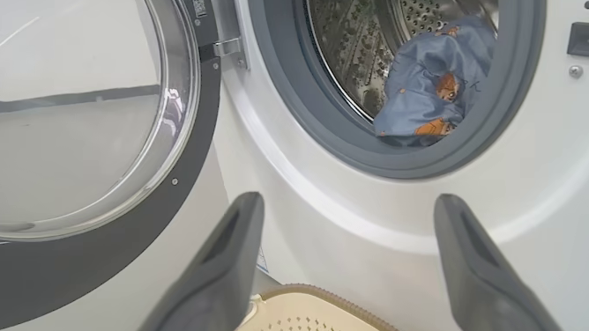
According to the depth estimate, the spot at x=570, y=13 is 0.27 m from the camera.
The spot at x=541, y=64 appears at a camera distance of 0.30 m.
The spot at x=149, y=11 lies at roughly 0.49 m from the camera.
